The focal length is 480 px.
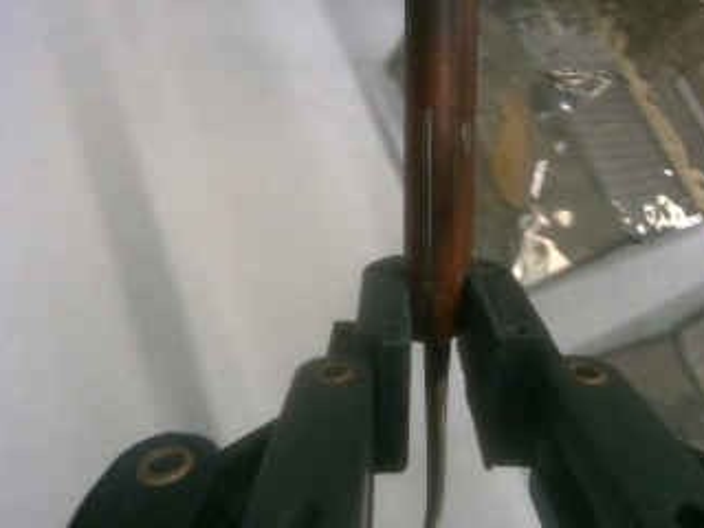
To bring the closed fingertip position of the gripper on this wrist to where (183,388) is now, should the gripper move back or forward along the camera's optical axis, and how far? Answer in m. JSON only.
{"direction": "forward", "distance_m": 0.048}

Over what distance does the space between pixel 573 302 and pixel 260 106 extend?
0.626 feet

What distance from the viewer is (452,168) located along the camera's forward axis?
0.284 ft

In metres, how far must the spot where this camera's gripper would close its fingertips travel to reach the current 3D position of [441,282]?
0.019

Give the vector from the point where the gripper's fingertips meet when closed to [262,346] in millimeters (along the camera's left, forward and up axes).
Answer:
(50, 64, -23)

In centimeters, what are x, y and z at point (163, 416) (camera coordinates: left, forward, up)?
(5.8, 15.4, -4.8)

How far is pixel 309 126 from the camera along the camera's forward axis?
225 millimetres

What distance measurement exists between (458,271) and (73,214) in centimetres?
13.6

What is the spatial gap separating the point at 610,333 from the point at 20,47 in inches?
11.85

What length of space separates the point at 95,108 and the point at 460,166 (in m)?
0.155

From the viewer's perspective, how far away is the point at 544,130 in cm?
29.3

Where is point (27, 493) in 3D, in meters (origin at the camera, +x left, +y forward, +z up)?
(0.086, 0.134, -0.061)

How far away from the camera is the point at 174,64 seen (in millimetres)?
206

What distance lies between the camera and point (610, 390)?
2.47 inches

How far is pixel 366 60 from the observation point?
26.0 cm

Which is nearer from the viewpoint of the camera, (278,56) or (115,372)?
(115,372)

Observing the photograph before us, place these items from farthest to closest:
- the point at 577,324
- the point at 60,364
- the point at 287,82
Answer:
the point at 577,324 → the point at 287,82 → the point at 60,364

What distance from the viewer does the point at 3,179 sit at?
6.37 inches

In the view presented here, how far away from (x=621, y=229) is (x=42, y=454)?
1.041 ft

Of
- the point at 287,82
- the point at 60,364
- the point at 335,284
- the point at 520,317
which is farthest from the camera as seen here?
the point at 287,82

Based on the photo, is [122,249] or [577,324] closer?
[122,249]

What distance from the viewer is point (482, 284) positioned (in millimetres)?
89

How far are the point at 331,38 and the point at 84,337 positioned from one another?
0.618ft

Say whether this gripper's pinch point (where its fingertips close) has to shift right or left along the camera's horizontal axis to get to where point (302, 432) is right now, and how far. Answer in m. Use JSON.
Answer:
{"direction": "left", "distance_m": 0.024}

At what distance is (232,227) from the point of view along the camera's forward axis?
189mm

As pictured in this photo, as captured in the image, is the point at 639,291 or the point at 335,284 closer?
the point at 335,284

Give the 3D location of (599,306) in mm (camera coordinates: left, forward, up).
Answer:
(-143, 264, -25)
